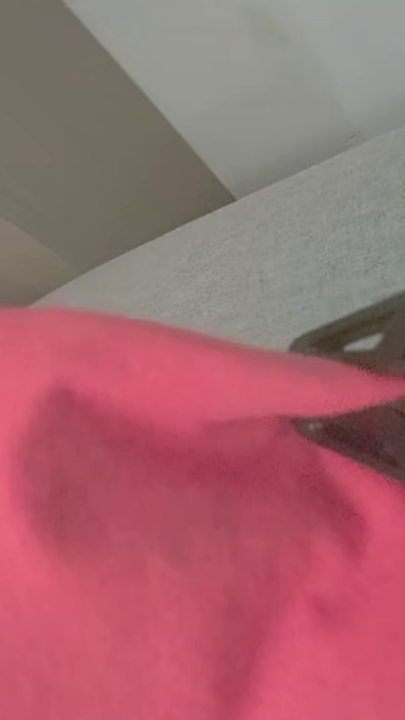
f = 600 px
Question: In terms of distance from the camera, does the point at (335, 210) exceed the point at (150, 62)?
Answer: no

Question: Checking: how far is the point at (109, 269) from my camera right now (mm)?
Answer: 310

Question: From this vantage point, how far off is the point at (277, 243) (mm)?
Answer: 237

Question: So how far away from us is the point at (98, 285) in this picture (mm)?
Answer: 310

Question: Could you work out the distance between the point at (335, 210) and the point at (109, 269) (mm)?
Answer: 130

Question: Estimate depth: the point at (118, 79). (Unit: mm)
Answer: 509

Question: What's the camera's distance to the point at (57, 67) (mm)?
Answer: 445

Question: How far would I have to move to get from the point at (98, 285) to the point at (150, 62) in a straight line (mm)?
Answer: 289

